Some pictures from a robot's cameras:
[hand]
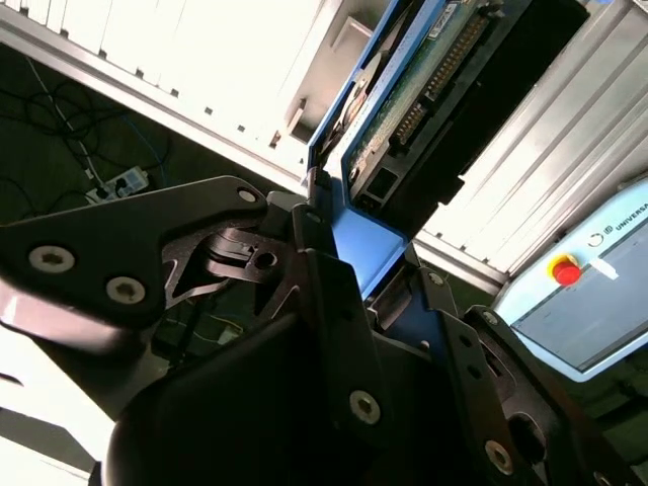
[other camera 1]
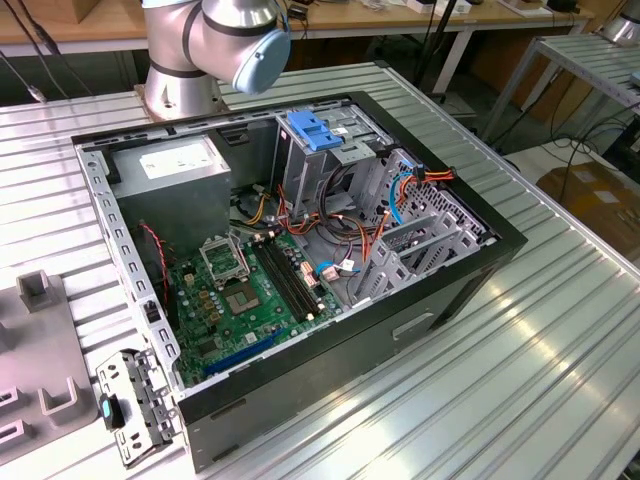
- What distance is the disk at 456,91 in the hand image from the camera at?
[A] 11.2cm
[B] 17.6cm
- A
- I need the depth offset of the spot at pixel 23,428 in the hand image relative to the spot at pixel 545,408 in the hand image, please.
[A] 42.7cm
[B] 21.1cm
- B
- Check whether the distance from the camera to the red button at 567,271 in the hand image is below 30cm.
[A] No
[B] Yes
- A
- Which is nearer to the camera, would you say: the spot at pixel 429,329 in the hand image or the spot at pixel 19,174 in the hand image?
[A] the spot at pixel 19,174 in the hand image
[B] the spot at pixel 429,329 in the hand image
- B
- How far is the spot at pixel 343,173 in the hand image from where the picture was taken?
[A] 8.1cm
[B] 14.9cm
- B
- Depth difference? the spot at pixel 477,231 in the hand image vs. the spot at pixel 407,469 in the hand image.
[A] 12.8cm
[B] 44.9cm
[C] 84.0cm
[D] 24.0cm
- B
